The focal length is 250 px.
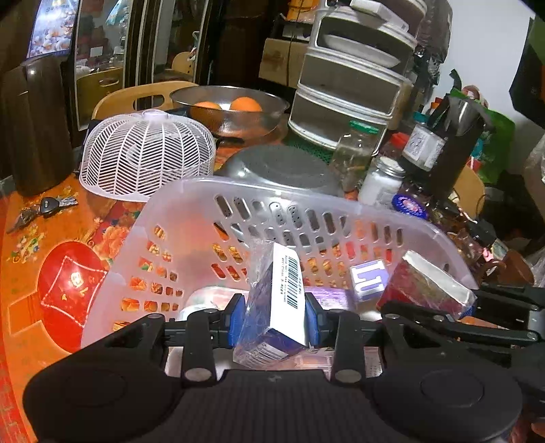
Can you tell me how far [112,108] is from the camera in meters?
0.523

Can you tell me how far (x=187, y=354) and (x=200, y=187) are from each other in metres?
0.160

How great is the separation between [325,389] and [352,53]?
55.0 cm

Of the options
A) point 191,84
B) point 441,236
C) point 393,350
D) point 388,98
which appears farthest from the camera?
point 191,84

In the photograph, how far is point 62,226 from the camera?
29.0 centimetres

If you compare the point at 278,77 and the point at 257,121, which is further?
the point at 278,77

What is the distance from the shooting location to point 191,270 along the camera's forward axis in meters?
0.245

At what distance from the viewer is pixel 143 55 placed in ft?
2.248

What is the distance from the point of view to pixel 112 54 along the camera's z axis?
1.127m

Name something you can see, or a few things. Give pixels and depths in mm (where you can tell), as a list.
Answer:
- orange patterned tabletop [27, 273]
- blue wrapped box [273, 307]: 115 mm
- white mesh food cover [146, 153]
- clear plastic basket [238, 204]

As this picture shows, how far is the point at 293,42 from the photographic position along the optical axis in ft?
2.924

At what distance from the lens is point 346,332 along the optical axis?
8.6cm

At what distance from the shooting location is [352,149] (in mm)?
448

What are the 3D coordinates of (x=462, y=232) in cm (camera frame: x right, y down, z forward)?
(32.0, -1.3, 34.2)

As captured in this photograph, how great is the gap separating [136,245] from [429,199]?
43.8cm

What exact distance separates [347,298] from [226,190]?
0.157 m

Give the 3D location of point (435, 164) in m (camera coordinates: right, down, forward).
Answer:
(0.306, -0.143, 0.392)

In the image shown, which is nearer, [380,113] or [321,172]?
[321,172]
